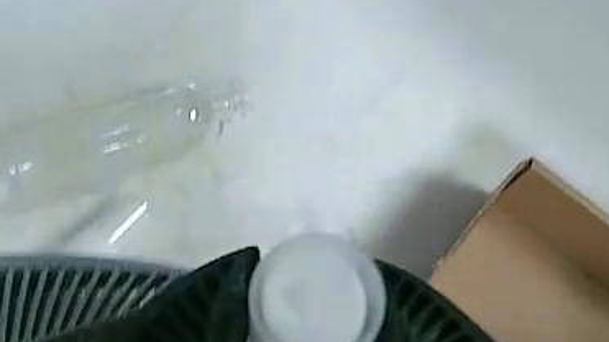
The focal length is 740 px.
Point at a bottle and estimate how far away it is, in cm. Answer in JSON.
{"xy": [28, 165], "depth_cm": 33.9}
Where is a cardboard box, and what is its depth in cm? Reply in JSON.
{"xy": [580, 303], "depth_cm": 34.3}
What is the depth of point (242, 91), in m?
0.36
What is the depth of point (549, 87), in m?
0.38
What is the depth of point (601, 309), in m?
0.34
